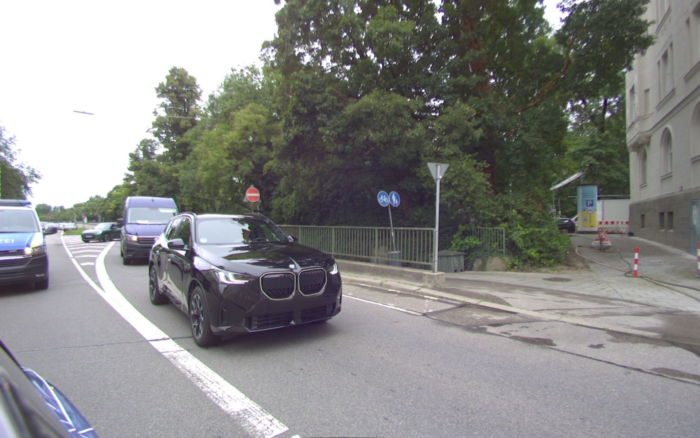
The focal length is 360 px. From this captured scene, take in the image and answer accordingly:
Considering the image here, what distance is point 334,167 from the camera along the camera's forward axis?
76.6 feet

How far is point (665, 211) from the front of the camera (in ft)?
61.6

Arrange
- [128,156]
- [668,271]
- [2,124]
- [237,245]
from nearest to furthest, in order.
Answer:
[237,245], [668,271], [2,124], [128,156]

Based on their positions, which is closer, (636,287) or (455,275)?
(636,287)

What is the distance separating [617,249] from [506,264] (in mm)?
8403

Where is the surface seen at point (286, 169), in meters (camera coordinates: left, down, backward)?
(2.45, -1.99, -15.37)

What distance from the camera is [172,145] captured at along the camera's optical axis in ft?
153

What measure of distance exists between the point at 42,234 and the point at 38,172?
59027 millimetres

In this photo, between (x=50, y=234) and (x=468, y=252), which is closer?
(x=50, y=234)

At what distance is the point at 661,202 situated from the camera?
63.7 ft

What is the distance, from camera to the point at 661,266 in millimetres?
12579

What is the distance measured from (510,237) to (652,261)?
5.15 metres

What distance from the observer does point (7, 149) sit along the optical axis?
5057cm

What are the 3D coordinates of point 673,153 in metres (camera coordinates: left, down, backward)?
(-17.09, -3.25, -18.92)

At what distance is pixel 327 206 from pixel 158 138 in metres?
34.5

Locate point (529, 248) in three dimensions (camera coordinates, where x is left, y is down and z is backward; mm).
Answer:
(-6975, 1110, -13726)

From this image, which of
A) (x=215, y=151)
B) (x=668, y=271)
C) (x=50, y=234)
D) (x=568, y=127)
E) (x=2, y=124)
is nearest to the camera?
(x=50, y=234)

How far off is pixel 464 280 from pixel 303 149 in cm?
949

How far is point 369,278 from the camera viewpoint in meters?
9.41

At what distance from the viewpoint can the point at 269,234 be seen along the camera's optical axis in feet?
20.3

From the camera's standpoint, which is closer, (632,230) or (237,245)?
(237,245)

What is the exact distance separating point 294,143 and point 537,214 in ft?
33.5

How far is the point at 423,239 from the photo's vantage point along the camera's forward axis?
53.6 feet
